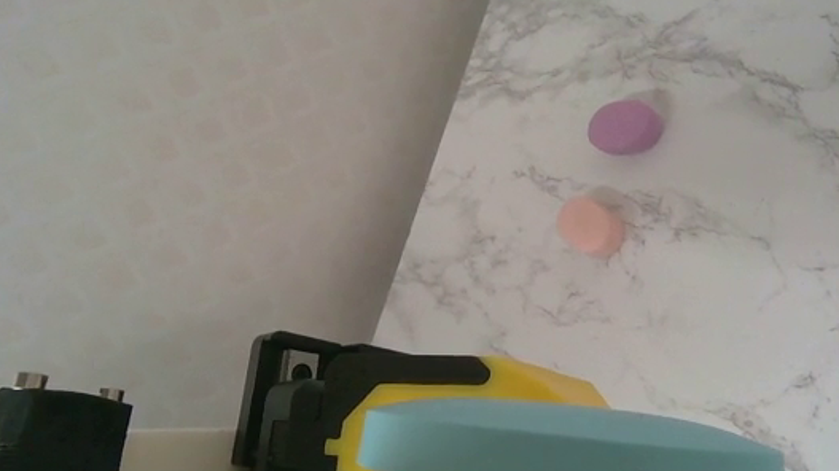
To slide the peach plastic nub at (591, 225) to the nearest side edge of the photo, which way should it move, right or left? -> Right.
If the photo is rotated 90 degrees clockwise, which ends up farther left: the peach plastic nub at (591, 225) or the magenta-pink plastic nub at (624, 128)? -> The peach plastic nub.
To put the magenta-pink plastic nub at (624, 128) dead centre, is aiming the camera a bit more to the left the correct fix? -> No.
